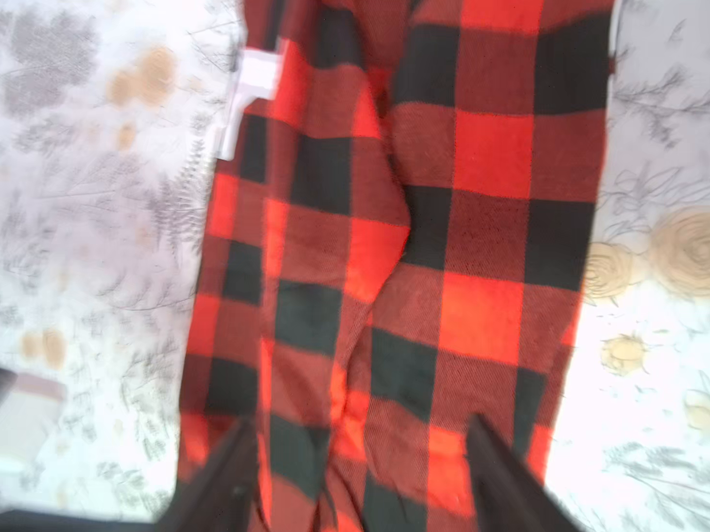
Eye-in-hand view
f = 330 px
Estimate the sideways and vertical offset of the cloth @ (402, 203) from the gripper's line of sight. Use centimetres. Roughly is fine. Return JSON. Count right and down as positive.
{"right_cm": 2, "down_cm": -3}

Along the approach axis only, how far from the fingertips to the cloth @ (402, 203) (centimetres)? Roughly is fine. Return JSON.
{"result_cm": 11}

